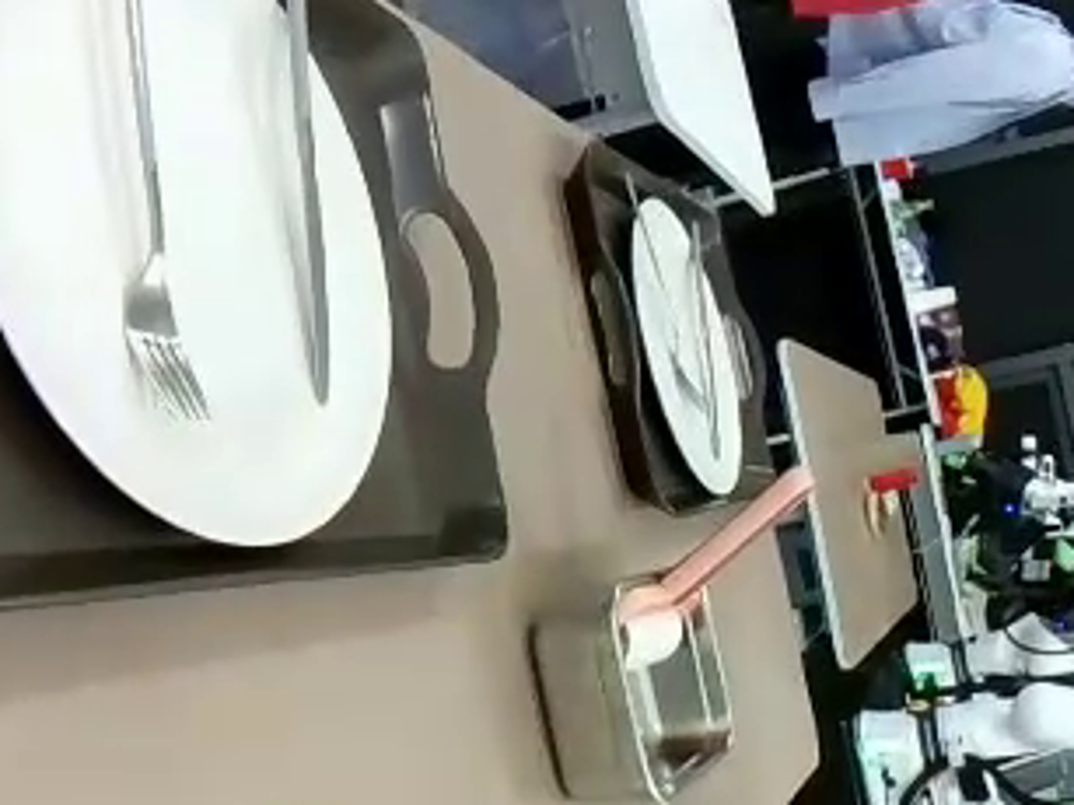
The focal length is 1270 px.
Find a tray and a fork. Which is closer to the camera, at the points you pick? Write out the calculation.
Tray: at (606, 187), depth ≈ 97.8 cm
Fork: at (148, 320), depth ≈ 41.4 cm
Depths: 41.4 < 97.8
Closer to the camera: fork
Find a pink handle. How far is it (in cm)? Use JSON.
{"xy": [676, 589], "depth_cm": 72.0}
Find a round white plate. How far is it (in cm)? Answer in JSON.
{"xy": [267, 470], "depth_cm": 45.6}
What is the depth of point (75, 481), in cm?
37.6
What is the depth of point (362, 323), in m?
0.543
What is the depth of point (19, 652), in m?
0.342
